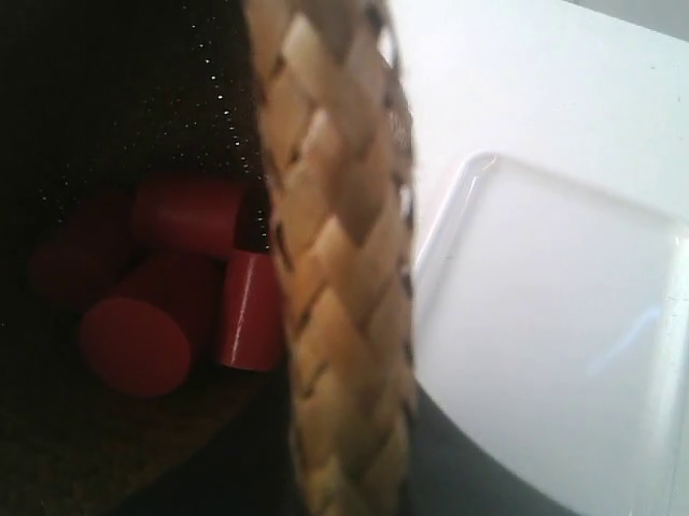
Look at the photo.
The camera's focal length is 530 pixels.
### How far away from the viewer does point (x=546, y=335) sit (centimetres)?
37.7

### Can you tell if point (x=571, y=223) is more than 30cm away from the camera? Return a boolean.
true

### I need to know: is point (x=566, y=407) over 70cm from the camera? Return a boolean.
false

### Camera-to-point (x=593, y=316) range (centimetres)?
38.4

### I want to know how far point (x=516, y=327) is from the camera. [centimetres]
38.0

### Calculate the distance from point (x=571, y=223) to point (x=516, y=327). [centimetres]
10.5

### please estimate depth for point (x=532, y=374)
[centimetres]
36.2

